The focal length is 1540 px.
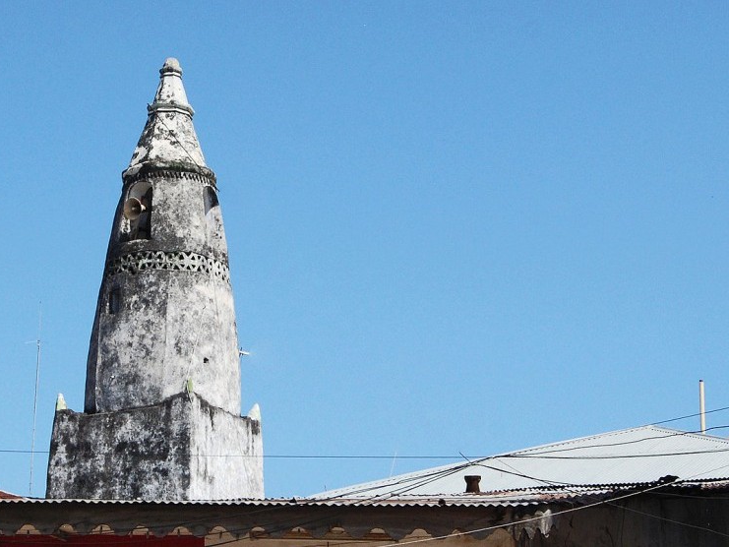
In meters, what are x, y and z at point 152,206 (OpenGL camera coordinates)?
(-3.60, 1.15, -26.21)

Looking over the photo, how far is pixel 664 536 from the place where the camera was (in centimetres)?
1826

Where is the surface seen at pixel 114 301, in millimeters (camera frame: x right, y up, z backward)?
(-4194, -471, -25877)

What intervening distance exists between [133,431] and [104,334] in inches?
71.9

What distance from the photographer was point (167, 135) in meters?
26.9

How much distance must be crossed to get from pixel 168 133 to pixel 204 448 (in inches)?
227

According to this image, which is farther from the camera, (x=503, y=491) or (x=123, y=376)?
(x=123, y=376)

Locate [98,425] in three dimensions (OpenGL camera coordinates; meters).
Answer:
(-4.33, -2.48, -25.11)

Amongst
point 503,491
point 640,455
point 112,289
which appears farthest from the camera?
point 112,289

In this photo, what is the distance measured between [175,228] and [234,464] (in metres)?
4.09

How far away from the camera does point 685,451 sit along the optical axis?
21.9 meters

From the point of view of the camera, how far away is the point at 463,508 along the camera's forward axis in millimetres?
15513

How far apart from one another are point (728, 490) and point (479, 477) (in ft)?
9.73

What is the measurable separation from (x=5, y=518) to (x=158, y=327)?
9.10m

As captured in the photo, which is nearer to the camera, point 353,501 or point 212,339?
point 353,501

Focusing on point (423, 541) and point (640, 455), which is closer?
point (423, 541)

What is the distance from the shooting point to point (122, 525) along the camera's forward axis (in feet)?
52.9

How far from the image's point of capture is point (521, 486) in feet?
68.4

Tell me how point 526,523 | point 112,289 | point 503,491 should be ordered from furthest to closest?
1. point 112,289
2. point 503,491
3. point 526,523

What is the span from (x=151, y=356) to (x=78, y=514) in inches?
356

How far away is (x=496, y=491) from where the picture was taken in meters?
18.6

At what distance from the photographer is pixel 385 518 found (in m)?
15.7

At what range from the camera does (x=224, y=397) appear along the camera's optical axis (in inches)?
1019
